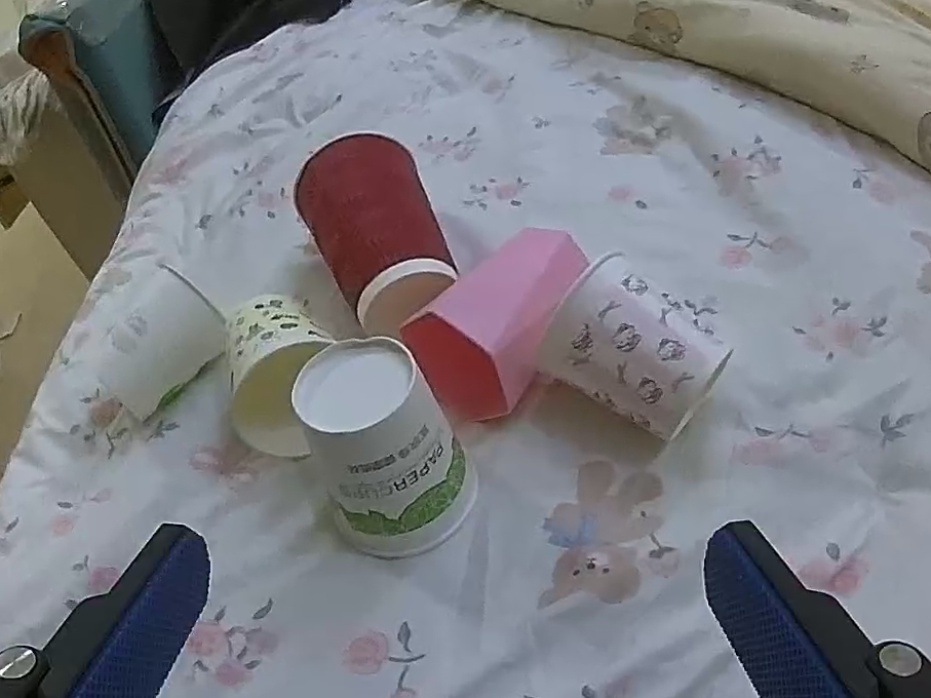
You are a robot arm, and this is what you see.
compared to the red cup at column 358, row 195, the flower-patterned cup at column 621, row 343 is more to the right in this shot.
For the pink box at column 478, row 334 to get to the flower-patterned cup at column 621, row 343, it must be dragged across the image to the right.
The vertical direction in the picture that takes the red cup at column 358, row 195 to the flower-patterned cup at column 621, row 343 is down.
